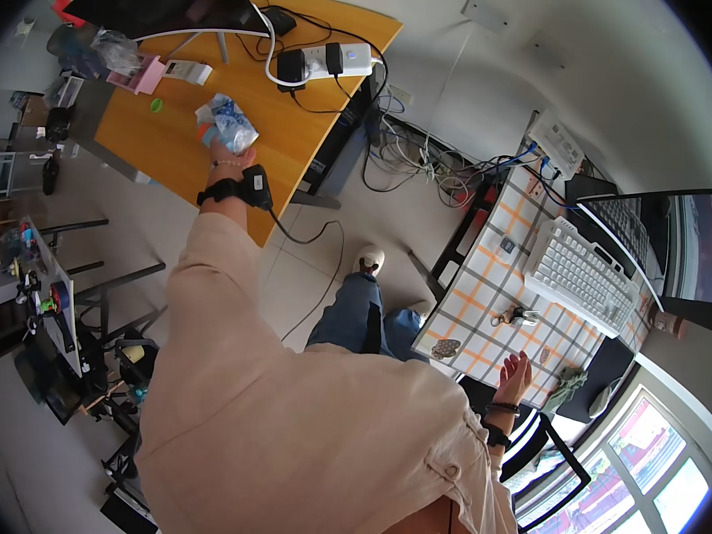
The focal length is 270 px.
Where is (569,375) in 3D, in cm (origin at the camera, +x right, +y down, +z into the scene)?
(53.7, 26.2, 48.2)

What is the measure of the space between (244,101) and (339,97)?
7.84 inches

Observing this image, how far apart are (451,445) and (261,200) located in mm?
378

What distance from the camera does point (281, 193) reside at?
490mm

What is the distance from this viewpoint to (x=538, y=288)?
18.79 inches

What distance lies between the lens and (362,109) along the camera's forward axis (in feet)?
1.99

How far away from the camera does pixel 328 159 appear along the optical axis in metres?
0.67

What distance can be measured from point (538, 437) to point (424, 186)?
1096mm

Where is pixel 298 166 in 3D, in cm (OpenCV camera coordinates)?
(-10.7, -18.8, 47.9)

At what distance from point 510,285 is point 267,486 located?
535 millimetres

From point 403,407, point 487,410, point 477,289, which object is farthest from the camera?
point 477,289

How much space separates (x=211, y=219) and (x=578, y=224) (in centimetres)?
66.2

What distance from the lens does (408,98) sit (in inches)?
30.64

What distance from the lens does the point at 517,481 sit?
3.822 ft

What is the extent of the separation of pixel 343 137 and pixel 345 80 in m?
0.24

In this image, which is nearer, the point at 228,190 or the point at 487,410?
the point at 228,190

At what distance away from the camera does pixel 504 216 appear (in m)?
0.47

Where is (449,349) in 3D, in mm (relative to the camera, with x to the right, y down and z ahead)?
(196, 171, 530)

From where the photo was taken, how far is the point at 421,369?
29.4cm

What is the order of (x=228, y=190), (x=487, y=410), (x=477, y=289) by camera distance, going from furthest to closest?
(x=477, y=289) → (x=487, y=410) → (x=228, y=190)

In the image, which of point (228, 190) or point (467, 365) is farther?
point (467, 365)

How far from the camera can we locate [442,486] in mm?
157
